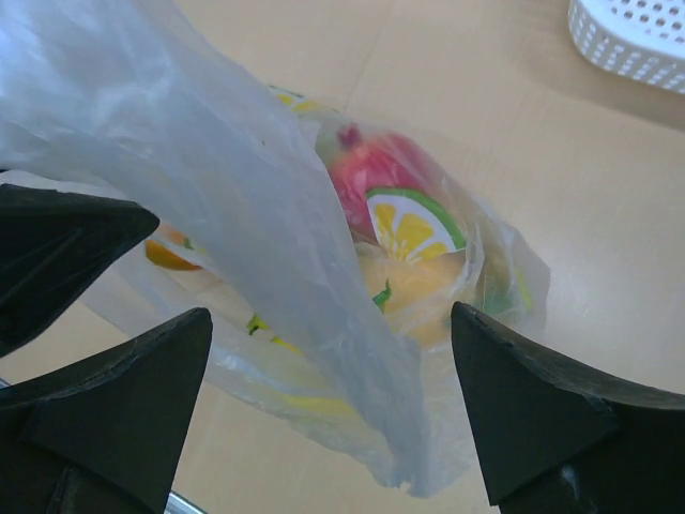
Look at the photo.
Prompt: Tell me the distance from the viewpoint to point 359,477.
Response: 36.9 cm

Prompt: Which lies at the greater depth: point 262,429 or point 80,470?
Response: point 262,429

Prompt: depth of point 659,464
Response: 5.4 cm

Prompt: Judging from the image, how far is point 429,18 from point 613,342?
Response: 31.2 cm

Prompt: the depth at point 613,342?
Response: 33.5 cm

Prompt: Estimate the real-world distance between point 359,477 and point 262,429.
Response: 9.6 cm

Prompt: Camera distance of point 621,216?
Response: 33.6 cm

